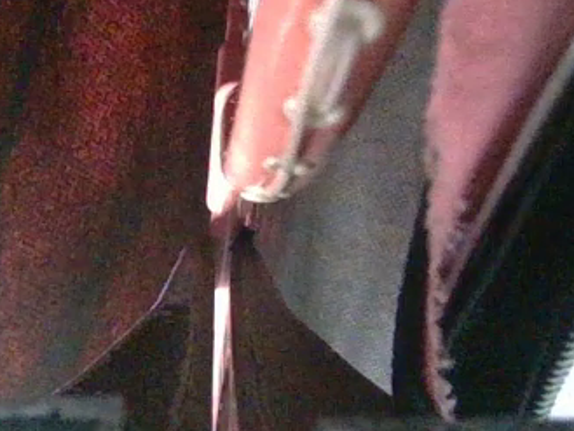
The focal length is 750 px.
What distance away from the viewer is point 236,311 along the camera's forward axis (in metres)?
0.106

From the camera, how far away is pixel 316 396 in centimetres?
7.8

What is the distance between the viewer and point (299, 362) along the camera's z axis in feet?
0.290

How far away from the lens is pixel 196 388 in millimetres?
81
